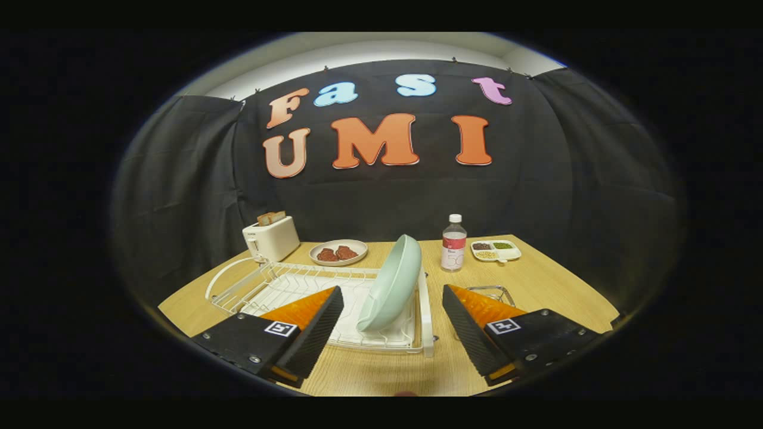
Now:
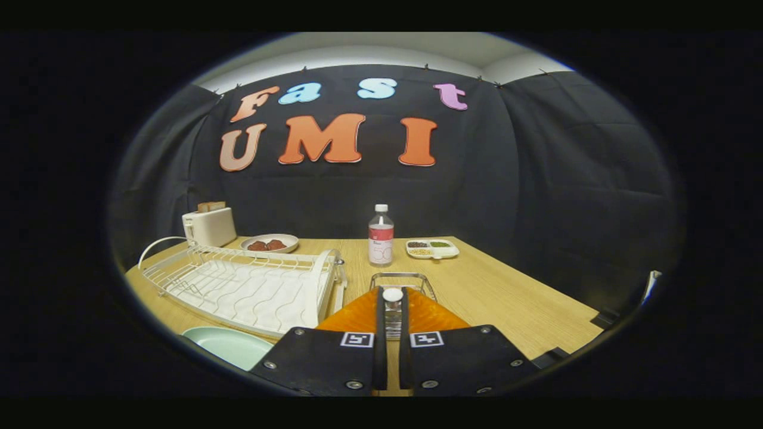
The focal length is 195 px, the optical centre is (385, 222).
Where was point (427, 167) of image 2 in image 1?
[484, 166]
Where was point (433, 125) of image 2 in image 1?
[484, 122]
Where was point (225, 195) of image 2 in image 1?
[280, 202]
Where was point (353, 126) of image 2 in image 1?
[404, 126]
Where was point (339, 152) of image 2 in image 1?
[395, 155]
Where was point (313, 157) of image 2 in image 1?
[370, 161]
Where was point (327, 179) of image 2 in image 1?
[386, 182]
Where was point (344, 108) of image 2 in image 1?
[389, 108]
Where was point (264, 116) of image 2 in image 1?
[304, 120]
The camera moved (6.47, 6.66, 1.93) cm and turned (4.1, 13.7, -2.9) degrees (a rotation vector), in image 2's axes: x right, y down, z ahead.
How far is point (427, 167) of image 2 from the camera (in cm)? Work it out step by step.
Same point in image 1: (484, 166)
Lens distortion: too large to triangulate
Depth ≈ 76.4 cm
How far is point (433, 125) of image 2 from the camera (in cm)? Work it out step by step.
Same point in image 1: (484, 122)
Lens distortion: too large to triangulate
Depth ≈ 73.5 cm
